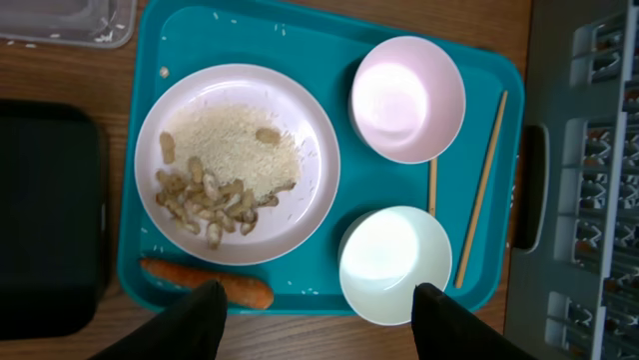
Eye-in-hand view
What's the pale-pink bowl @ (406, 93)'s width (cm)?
11.3 centimetres
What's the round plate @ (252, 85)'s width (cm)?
18.6 centimetres
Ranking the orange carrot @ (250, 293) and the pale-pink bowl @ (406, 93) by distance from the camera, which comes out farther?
the pale-pink bowl
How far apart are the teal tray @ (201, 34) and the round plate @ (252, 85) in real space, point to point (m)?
0.066 metres
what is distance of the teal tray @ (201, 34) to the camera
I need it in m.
0.302 metres
